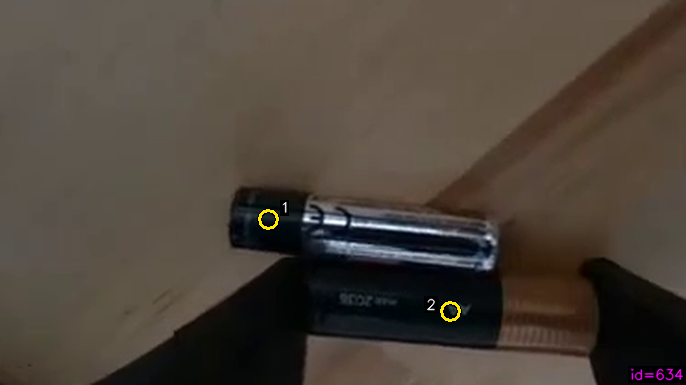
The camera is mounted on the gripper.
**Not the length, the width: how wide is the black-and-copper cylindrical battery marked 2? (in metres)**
0.012 m

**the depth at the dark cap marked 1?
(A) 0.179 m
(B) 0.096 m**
(B) 0.096 m

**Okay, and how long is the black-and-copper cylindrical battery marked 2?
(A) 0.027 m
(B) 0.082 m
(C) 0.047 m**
(C) 0.047 m

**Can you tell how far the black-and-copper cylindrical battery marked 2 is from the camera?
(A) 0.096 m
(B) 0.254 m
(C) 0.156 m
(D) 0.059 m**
(A) 0.096 m

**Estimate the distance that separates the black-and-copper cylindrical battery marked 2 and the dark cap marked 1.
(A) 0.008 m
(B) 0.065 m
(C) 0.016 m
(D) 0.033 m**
(D) 0.033 m

